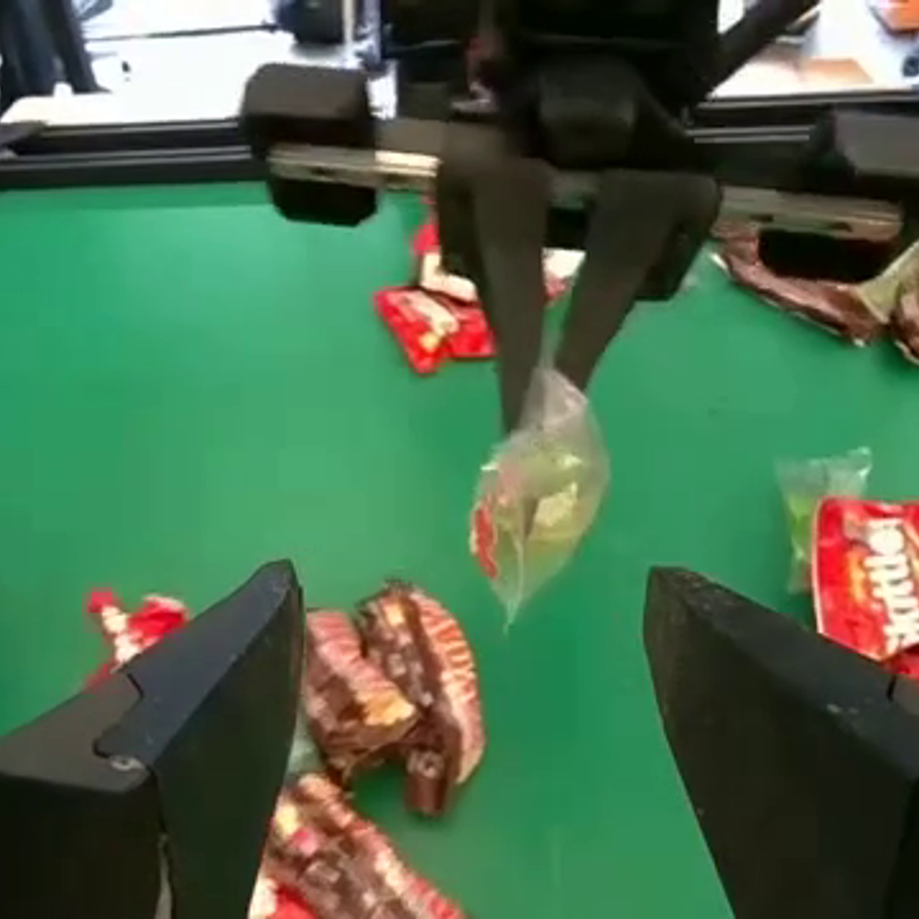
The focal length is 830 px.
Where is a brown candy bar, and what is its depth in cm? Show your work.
Location: (414, 642)
Edge pixels: (400, 583), (455, 785)
Size in the image = √((455 - 400)² + (785 - 583)²) = 209 px
Actual size ≈ 7.9 cm
Distance = focal length × actual size / size in the image = 830 × 7.9 / 209 = 31.4 cm
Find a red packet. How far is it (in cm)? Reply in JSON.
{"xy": [881, 539], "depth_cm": 30.9}
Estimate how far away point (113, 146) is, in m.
0.654
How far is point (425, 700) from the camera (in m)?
0.296
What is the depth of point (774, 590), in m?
0.341
